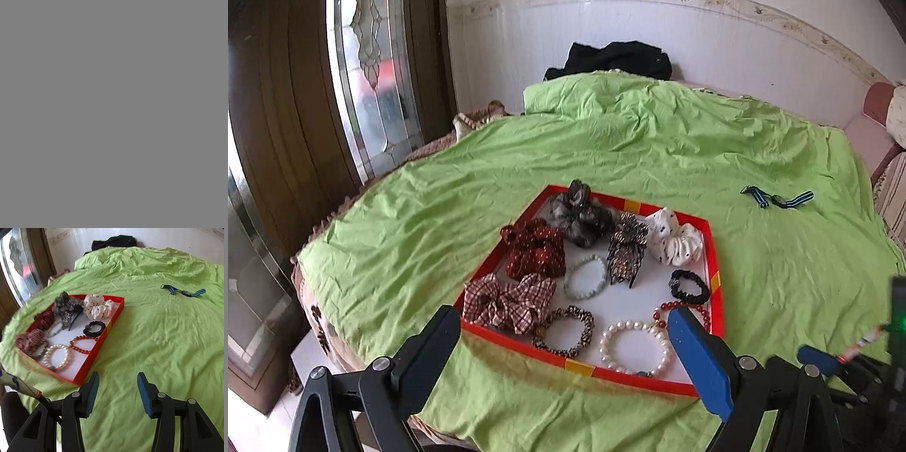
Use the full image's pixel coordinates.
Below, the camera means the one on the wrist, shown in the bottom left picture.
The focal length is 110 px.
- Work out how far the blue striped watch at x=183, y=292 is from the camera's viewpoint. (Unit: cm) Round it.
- about 35 centimeters
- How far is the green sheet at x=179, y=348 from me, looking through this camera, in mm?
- about 193 millimeters
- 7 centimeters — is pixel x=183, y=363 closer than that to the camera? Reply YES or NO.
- NO
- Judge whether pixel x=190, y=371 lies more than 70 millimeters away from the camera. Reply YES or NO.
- YES
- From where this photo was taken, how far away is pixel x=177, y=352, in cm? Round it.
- about 19 centimeters
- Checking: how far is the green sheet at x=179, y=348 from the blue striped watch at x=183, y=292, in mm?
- about 323 millimeters
